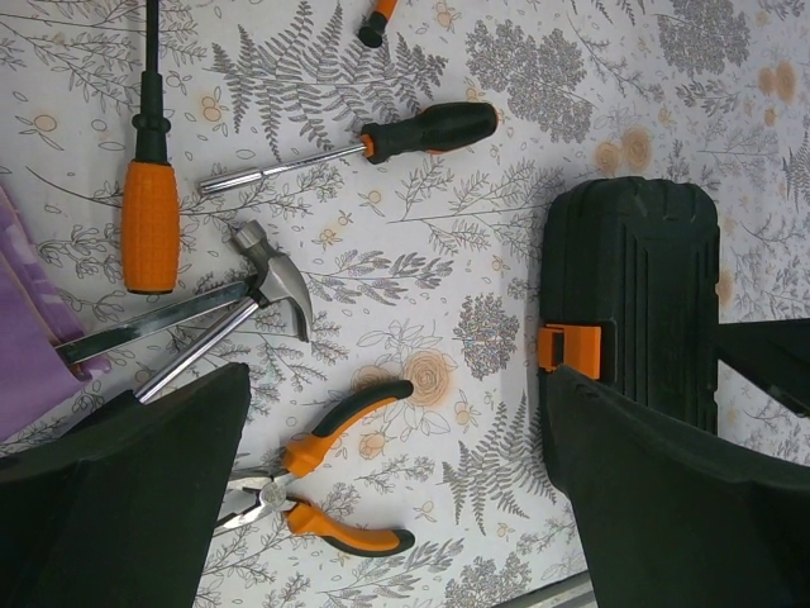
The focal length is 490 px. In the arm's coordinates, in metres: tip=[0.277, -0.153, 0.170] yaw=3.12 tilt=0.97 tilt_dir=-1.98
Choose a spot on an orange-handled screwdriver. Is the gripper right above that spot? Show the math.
Orange-handled screwdriver: at (149, 209)
Spot straight below the gripper: (268, 339)
Error right in the image: about -0.063 m
Error up in the image: about 0.066 m
Image right, in the arm's axes = (cos(yaw), sin(yaw)) = (cos(3.12), sin(3.12)) = (-1.000, 0.022)
Image up, in the arm's axes = (-sin(yaw), cos(yaw)) = (-0.022, -1.000)
Move = error right * image right + error up * image up = -0.063 * (-1.000, 0.022) + 0.066 * (-0.022, -1.000) = (0.062, -0.067) m
Goal = tip + move = (0.277, -0.153) + (0.062, -0.067) = (0.339, -0.220) m
Length of the move = sqrt(0.062^2 + (-0.067)^2) = 0.091 m
Lined up (within 0.02 m)? 0.091 >= 0.02, so no
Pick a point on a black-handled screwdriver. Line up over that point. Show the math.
Black-handled screwdriver: at (446, 127)
Spot straight below the gripper: (268, 339)
Error right in the image: about 0.102 m
Error up in the image: about 0.133 m
Image right, in the arm's axes = (cos(yaw), sin(yaw)) = (cos(3.12), sin(3.12)) = (-1.000, 0.022)
Image up, in the arm's axes = (-sin(yaw), cos(yaw)) = (-0.022, -1.000)
Move = error right * image right + error up * image up = 0.102 * (-1.000, 0.022) + 0.133 * (-0.022, -1.000) = (-0.105, -0.131) m
Goal = tip + move = (0.277, -0.153) + (-0.105, -0.131) = (0.172, -0.284) m
Length of the move = sqrt((-0.105)^2 + (-0.131)^2) = 0.168 m
Already lined up (within 0.02 m)? 0.168 >= 0.02, so no
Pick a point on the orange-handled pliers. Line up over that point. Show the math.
Orange-handled pliers: at (305, 452)
Spot straight below the gripper: (268, 339)
Error right in the image: about 0.016 m
Error up in the image: about -0.065 m
Image right, in the arm's axes = (cos(yaw), sin(yaw)) = (cos(3.12), sin(3.12)) = (-1.000, 0.022)
Image up, in the arm's axes = (-sin(yaw), cos(yaw)) = (-0.022, -1.000)
Move = error right * image right + error up * image up = 0.016 * (-1.000, 0.022) + (-0.065) * (-0.022, -1.000) = (-0.015, 0.065) m
Goal = tip + move = (0.277, -0.153) + (-0.015, 0.065) = (0.262, -0.088) m
Length of the move = sqrt((-0.015)^2 + 0.065^2) = 0.067 m
Already lined up (within 0.02 m)? 0.067 >= 0.02, so no
